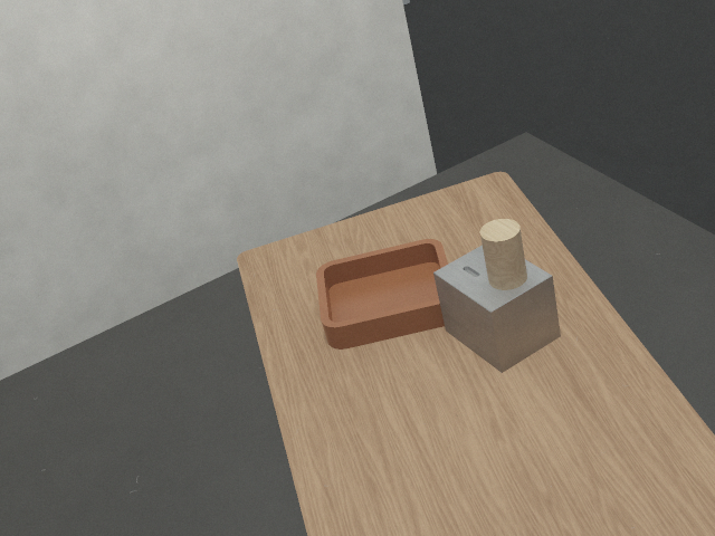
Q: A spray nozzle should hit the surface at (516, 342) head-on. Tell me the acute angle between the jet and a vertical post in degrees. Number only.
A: 90
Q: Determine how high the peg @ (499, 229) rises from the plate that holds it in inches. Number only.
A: 1.7
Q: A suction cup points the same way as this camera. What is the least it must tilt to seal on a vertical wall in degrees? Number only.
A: 34
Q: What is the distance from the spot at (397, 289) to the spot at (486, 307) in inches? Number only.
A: 6.0
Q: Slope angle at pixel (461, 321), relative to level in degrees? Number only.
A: 90
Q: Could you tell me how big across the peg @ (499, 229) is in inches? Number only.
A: 1.2
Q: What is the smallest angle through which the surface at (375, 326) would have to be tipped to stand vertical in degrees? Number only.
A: 0
